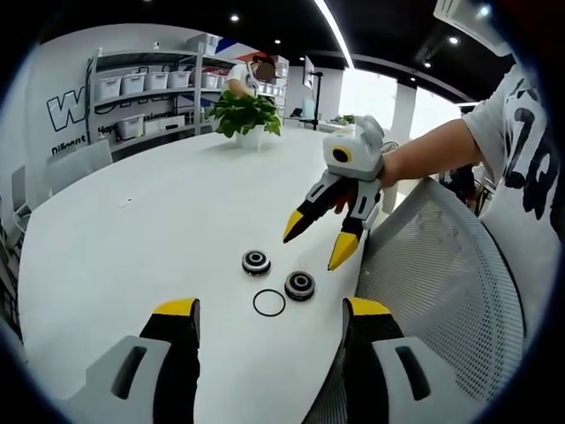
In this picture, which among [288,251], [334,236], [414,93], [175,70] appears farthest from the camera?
[414,93]

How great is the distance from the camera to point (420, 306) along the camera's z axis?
165mm

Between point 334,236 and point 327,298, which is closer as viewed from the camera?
point 327,298

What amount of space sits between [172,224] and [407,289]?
17.46 inches

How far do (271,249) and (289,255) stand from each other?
0.110 feet

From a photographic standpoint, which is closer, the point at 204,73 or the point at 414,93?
the point at 204,73

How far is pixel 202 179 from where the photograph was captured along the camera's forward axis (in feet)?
1.81

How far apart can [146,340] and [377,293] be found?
1.009 feet

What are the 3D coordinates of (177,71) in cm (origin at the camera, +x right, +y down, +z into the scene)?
(-123.4, -174.7, 152.7)

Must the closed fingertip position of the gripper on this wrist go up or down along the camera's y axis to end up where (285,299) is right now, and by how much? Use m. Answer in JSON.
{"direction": "down", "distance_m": 0.060}

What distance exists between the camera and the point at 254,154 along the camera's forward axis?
0.82m

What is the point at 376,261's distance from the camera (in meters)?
0.32

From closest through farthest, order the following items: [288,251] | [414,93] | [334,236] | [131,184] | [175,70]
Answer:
[288,251] < [334,236] < [131,184] < [175,70] < [414,93]

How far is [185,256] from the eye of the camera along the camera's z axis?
287mm

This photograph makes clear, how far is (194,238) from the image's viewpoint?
328 mm

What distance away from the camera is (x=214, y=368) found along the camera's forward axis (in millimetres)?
148

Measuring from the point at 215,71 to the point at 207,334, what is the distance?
3.71 m

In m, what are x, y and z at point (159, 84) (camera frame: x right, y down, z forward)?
(-1.379, -1.517, 1.438)

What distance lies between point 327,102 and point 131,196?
18.739ft

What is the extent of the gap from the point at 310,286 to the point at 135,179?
2.219 feet

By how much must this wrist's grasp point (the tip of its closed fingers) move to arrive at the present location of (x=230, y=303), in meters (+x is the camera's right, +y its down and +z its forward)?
(-0.068, 0.062, 0.113)

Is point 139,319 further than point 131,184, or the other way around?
point 131,184

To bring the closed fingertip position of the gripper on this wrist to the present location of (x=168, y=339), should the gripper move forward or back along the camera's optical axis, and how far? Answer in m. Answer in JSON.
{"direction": "back", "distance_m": 0.056}

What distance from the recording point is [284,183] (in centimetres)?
57.0

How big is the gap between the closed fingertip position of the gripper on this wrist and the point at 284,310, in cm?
13.2

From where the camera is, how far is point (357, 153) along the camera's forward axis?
0.20m

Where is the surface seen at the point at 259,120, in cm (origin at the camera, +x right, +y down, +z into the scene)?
(-8.9, -44.5, 80.2)
